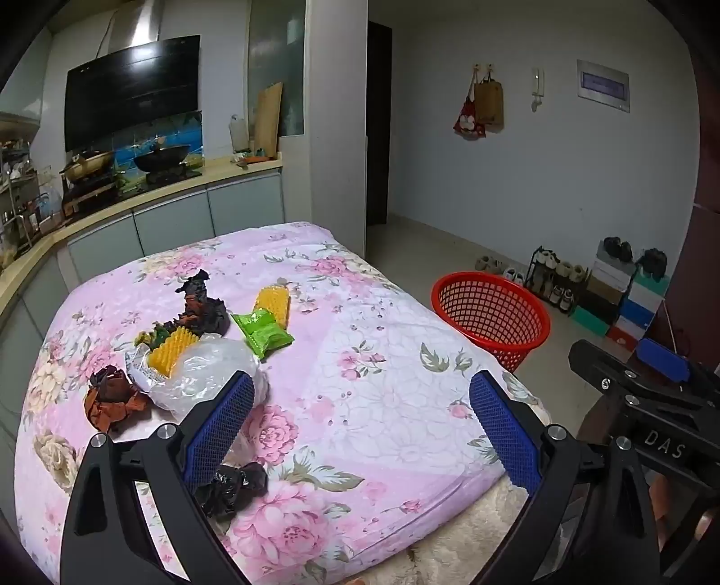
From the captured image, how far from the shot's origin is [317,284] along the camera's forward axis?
16.38 inches

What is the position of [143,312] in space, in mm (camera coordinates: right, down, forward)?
(-349, 21, 349)

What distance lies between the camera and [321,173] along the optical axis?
110.5 cm

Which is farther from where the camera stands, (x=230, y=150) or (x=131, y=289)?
(x=230, y=150)

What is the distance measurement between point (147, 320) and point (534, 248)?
85.83 inches

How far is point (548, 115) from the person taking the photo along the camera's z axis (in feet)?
3.972

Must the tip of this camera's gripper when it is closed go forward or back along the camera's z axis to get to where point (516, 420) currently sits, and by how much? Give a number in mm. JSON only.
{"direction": "back", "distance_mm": 59}

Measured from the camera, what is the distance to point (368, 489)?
176 millimetres

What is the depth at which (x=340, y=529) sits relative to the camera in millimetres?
149

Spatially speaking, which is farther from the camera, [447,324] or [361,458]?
[447,324]

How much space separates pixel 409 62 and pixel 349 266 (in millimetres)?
2410

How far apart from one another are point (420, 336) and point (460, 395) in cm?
9.0

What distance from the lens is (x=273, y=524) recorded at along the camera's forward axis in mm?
147

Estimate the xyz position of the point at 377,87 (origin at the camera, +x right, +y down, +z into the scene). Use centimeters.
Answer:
(16.2, -186.2, 191.7)

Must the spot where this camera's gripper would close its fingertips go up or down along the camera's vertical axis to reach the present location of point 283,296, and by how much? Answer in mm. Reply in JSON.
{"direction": "up", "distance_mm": 38}

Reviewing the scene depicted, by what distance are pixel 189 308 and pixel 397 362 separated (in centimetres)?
26.3

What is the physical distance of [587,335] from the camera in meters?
1.290

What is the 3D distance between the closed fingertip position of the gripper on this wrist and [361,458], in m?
0.116

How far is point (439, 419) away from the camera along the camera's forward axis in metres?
0.228

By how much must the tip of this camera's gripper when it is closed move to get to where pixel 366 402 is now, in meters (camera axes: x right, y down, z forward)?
(0.006, 0.062, 0.116)

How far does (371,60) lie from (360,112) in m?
1.385

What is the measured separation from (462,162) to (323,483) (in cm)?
228.2

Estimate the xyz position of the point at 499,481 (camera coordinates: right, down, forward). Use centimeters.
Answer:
(13.2, 17.2, 19.5)

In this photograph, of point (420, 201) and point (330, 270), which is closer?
point (330, 270)

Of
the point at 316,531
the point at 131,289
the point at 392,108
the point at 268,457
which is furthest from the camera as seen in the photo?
the point at 392,108

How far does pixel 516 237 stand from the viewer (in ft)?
5.980

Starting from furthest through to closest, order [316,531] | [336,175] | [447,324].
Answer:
[336,175] → [447,324] → [316,531]
